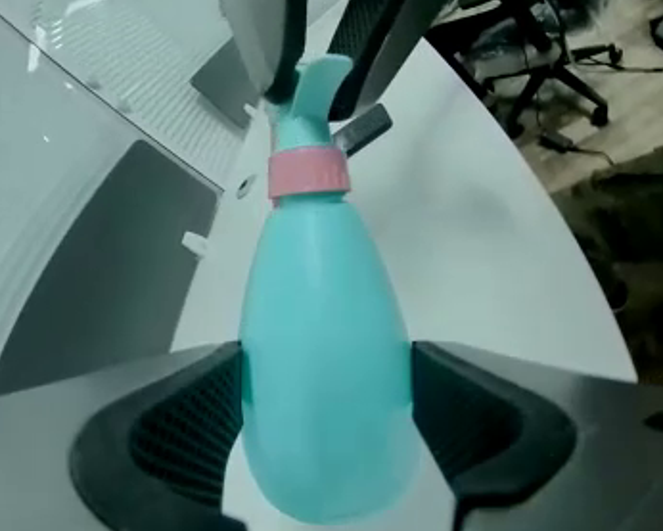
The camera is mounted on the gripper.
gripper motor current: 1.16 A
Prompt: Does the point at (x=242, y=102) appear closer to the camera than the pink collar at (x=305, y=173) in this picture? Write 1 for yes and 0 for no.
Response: 0

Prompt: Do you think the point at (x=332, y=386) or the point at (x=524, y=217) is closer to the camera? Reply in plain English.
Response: The point at (x=332, y=386) is closer to the camera.

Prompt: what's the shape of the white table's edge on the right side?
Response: a smooth curve

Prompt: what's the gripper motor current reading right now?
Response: 1.16 A

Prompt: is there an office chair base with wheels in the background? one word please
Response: yes

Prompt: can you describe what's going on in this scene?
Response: a teal spray bottle with a pink ring around its neck is held between dark gripper fingers over a white table. another gripper is up by the bottle's nozzle. in the background there's a wheeled chair base and some cables on the floor.

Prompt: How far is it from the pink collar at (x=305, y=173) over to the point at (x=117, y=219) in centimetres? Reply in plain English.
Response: Approximately 56.0 cm.

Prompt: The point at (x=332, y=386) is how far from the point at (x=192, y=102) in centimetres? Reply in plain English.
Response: roughly 91.0 cm

